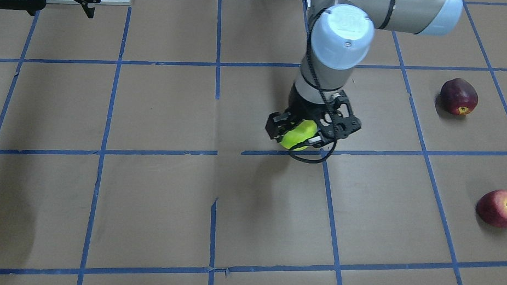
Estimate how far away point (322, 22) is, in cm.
49.2
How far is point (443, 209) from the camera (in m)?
0.808
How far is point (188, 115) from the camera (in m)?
0.896
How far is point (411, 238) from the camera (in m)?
0.779
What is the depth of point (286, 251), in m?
0.758
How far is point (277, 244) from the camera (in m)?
0.763
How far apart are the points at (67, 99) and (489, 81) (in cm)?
105.5
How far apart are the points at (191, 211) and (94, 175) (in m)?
0.223
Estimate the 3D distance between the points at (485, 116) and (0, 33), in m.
1.244
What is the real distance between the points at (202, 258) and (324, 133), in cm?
36.2
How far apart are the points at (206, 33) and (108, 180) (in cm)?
44.6
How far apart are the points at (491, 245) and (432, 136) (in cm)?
25.0
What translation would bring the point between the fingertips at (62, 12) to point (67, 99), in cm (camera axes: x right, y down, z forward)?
-12.6, 14.5, 28.3
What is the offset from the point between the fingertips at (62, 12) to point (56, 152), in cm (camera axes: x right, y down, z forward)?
-11.7, 26.1, 21.6
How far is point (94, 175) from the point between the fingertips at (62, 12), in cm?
36.2
